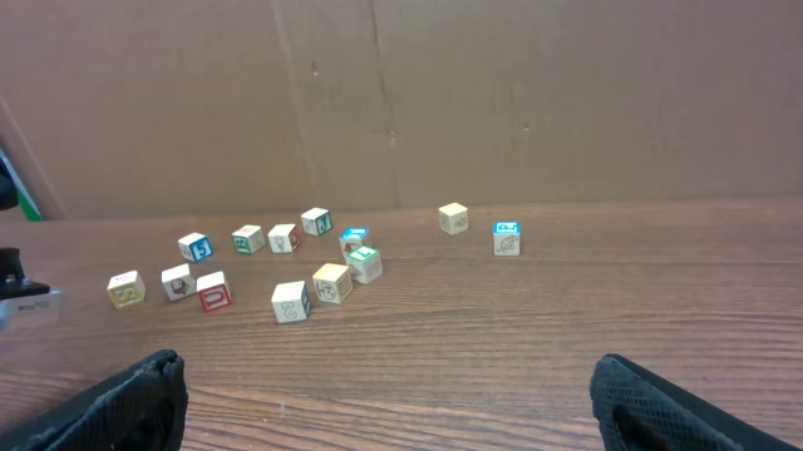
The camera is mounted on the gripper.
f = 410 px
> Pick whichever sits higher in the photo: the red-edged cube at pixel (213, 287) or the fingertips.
The red-edged cube at pixel (213, 287).
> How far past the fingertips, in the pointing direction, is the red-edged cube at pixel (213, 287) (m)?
0.310 metres.
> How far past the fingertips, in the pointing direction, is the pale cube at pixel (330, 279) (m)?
0.298 metres.
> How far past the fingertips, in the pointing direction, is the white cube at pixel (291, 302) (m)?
0.271 metres.
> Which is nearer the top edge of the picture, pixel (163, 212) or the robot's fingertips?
Pixel (163, 212).
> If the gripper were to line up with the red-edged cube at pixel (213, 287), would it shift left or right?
Left.
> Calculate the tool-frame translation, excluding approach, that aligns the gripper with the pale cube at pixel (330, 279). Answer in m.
0.074 metres left, then 0.164 metres down.
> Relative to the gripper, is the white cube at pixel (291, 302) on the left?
Yes.
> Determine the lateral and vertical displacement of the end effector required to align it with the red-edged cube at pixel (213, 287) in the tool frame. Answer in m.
0.208 metres left, then 0.183 metres down.
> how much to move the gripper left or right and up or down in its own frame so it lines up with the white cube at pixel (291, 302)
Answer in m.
0.110 metres left, then 0.174 metres down.
